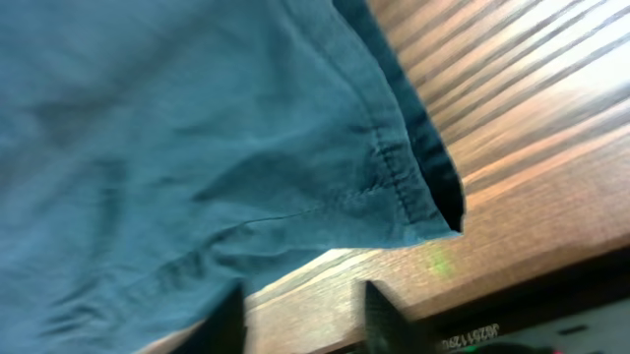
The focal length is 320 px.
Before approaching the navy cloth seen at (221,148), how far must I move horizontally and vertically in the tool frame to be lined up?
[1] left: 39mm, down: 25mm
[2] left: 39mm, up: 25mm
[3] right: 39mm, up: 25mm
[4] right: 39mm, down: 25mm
[2] left: 39mm, up: 25mm
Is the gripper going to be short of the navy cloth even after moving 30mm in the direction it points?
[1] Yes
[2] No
[1] Yes
